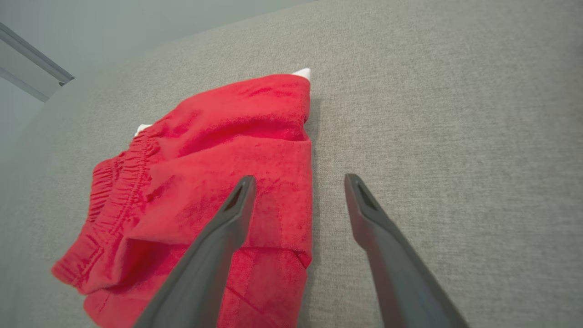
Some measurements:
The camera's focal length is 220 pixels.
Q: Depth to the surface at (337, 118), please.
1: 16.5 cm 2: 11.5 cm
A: 1
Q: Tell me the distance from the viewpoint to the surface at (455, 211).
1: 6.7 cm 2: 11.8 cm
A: 2
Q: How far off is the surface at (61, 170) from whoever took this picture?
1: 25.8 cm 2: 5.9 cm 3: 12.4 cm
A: 1
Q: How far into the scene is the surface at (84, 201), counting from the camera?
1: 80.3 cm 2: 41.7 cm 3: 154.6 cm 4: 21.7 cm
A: 4
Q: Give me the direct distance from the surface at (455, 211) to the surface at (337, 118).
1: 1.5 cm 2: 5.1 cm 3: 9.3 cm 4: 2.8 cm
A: 3
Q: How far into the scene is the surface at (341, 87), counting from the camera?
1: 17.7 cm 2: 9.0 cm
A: 1
